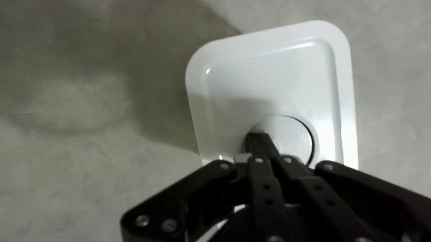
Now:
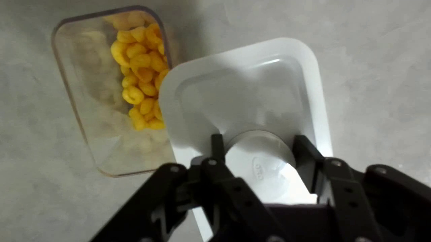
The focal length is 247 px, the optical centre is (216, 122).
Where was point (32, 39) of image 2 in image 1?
[97, 111]
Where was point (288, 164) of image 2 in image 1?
moved
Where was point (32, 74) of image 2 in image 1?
[98, 148]
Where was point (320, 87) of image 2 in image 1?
moved
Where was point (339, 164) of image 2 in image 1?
on the gripper
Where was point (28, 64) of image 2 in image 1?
[94, 138]
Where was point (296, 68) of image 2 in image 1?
moved
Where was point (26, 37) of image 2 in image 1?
[91, 110]
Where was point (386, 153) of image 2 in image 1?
out of view
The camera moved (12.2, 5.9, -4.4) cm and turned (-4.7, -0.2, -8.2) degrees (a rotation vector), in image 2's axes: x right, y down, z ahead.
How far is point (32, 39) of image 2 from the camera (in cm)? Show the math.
Match in image 1: (97, 111)
Lens distortion: small
With the camera's turn undone = (97, 111) rotated by (4.7, 0.2, 8.2) degrees = (101, 74)
Disparity in x = 101 - 32 = 69 px
Pixels from centre = 101 - 216 = -115 px
Depth = (focal length × move right - pixels from centre × move ahead) / disparity = (247 × 12.2 - (-115) × (-4.4)) / 69 = (3013.4 - 506) / 69 = 2507.4 / 69 = 36.3 cm
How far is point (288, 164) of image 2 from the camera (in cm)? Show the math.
Match in image 1: it moved, so can't triangulate
Depth by eye ≈ 17.0 cm
